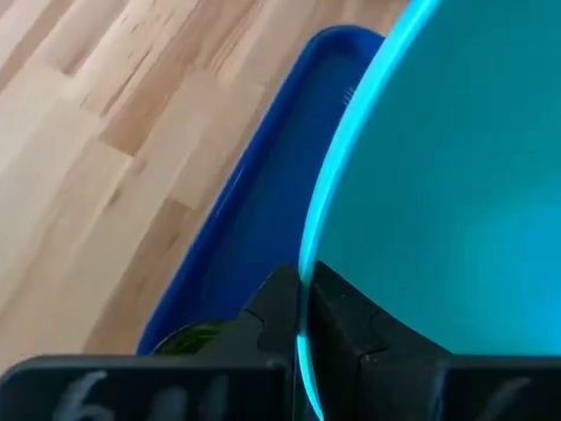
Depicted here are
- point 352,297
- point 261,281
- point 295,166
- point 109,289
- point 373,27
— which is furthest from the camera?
point 373,27

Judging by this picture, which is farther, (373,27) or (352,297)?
(373,27)

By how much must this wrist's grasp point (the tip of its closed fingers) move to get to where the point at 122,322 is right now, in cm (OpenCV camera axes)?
(-14.3, 7.6, 21.0)

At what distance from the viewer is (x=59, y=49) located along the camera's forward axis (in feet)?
1.19

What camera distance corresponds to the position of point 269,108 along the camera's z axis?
1.266 ft

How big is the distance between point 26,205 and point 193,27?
0.25 meters

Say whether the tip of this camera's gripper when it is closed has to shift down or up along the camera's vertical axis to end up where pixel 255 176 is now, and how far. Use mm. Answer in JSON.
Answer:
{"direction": "up", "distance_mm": 54}

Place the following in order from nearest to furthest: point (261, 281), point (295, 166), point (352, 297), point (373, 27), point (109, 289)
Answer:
point (352, 297)
point (109, 289)
point (261, 281)
point (295, 166)
point (373, 27)

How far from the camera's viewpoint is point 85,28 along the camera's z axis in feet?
1.23

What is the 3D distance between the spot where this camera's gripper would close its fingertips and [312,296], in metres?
0.02

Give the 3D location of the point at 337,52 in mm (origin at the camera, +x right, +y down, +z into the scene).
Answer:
(65, -184, 442)

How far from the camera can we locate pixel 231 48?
1.351 ft

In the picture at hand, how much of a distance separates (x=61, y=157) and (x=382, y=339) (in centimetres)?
36.0

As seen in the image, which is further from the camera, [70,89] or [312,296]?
[70,89]

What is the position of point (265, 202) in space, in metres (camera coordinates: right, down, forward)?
(-0.015, -0.008, 0.377)

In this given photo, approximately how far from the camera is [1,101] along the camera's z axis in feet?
1.11

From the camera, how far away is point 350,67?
44.4 centimetres

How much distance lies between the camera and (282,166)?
39.1 cm

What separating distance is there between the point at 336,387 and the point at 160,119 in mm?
349

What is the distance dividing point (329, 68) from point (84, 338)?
371mm

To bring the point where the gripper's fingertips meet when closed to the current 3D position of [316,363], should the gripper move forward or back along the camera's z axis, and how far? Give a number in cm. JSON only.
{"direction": "back", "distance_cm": 2.2}

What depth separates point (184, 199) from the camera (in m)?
0.36

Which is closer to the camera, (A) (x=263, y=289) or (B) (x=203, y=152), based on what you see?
(A) (x=263, y=289)

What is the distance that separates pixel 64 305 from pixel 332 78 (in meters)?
0.35

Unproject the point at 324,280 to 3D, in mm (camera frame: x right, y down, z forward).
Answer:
(10, 17, 91)

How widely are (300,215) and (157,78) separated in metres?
0.20

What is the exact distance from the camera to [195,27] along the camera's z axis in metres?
0.41
